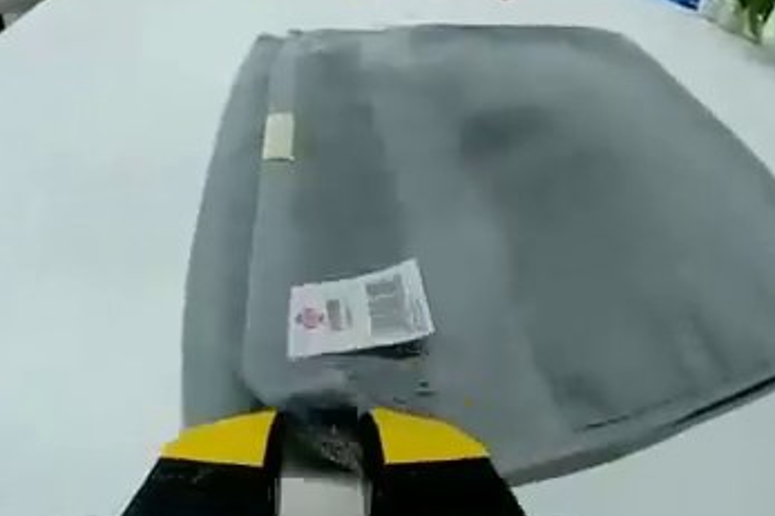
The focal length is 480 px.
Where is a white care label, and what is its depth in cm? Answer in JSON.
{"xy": [374, 309], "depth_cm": 17.1}
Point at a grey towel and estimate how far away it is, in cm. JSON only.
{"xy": [628, 275], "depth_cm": 18.5}
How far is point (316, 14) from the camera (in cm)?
43.3
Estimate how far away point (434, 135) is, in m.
0.27
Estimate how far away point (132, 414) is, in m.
0.13
